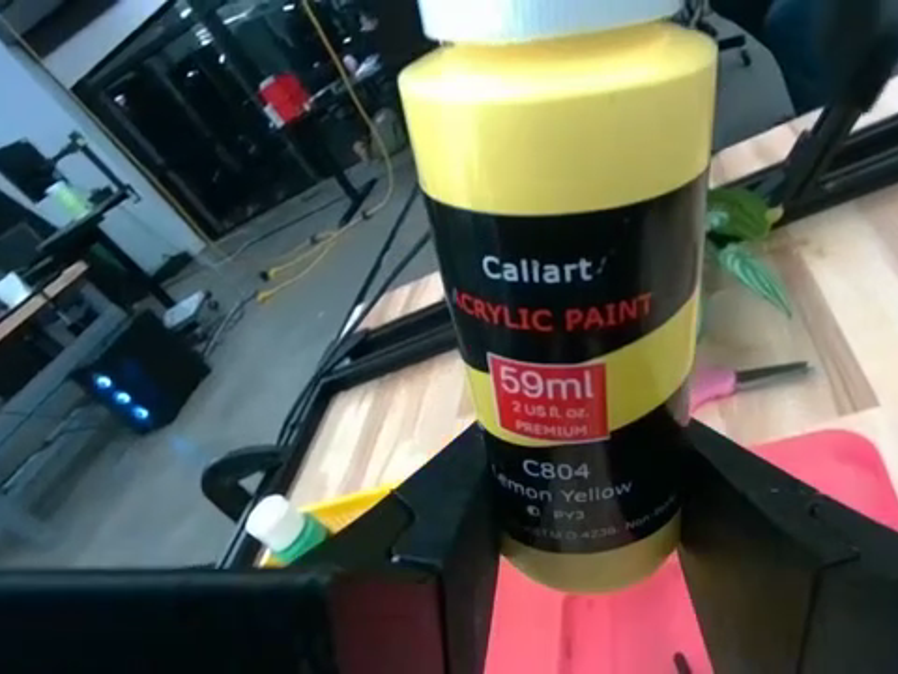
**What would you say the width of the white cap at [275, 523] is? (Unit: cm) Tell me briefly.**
Something like 3 cm.

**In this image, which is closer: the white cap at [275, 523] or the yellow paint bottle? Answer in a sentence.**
Pretty sure it's the yellow paint bottle.

